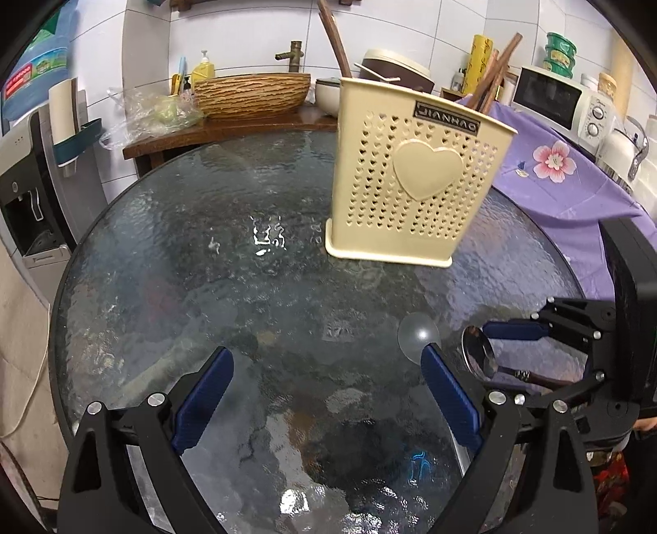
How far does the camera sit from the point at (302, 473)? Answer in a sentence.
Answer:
I'd say 112 millimetres.
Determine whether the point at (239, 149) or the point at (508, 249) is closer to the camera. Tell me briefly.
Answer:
Should be the point at (508, 249).
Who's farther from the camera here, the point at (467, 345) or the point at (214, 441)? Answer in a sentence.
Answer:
The farther one is the point at (467, 345).
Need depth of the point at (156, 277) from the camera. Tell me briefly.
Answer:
About 198 millimetres from the camera.
